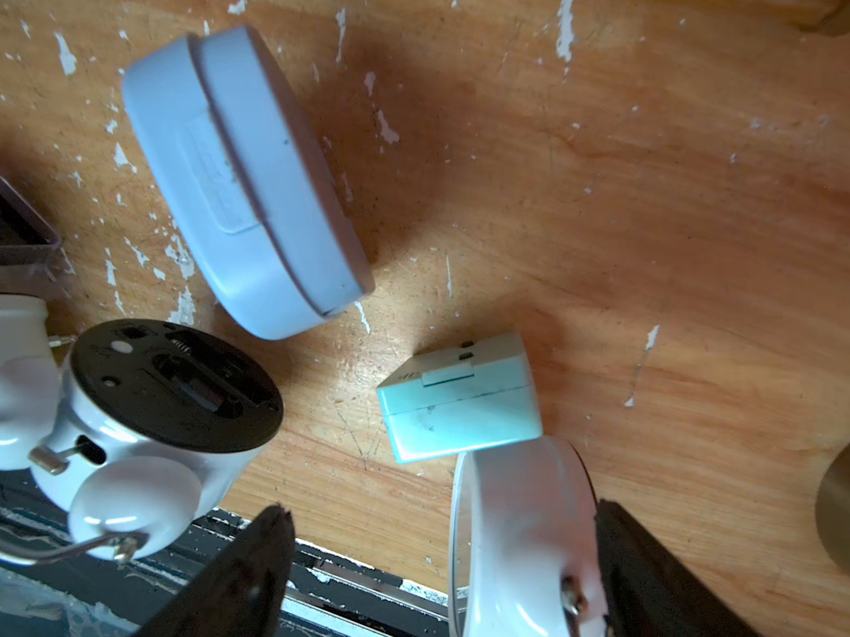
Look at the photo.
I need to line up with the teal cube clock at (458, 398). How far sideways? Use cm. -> 0.5cm to the right
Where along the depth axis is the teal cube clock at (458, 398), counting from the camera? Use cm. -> 13.9cm
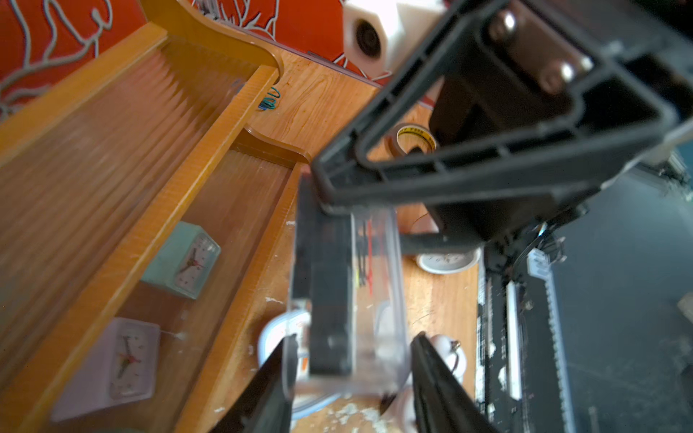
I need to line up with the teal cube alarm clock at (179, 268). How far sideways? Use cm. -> 16.3cm to the left
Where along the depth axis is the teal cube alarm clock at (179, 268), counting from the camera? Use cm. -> 23.0cm
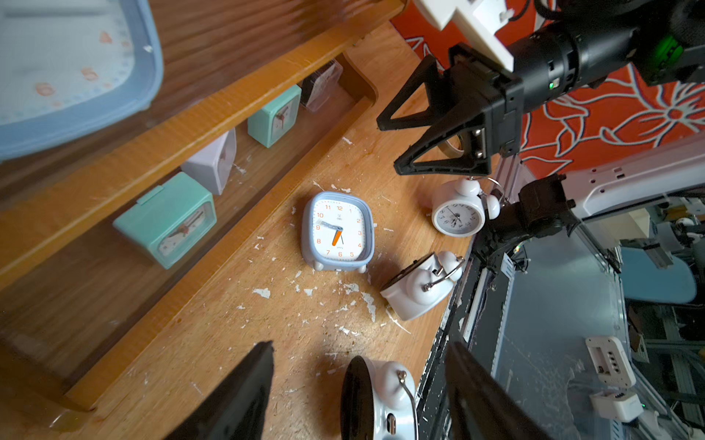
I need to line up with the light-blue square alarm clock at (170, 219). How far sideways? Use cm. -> 14.2cm to the left
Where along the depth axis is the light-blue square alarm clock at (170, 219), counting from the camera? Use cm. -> 18.8cm
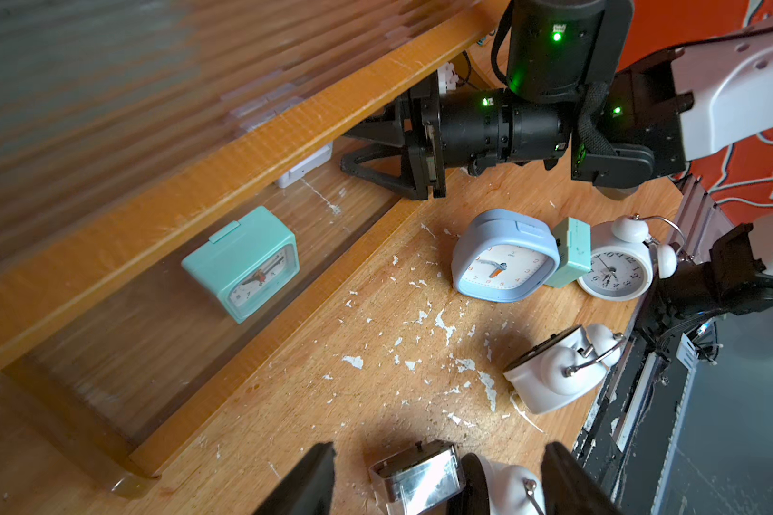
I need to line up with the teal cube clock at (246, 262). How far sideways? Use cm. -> 11.6cm to the left
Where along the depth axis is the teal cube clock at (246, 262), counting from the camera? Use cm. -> 19.8cm
